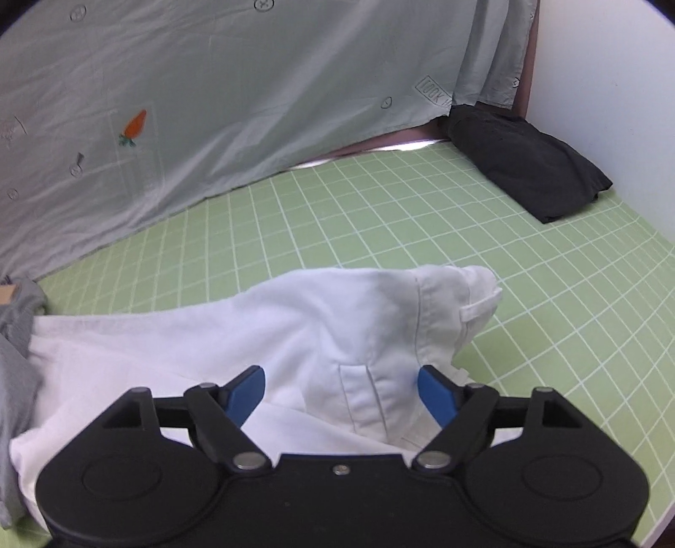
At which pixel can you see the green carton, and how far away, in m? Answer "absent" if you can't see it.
absent
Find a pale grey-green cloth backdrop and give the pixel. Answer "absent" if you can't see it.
column 253, row 97
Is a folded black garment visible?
yes
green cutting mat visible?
yes
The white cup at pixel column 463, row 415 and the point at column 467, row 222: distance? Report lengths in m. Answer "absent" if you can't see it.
absent
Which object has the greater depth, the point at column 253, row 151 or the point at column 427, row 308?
point at column 253, row 151
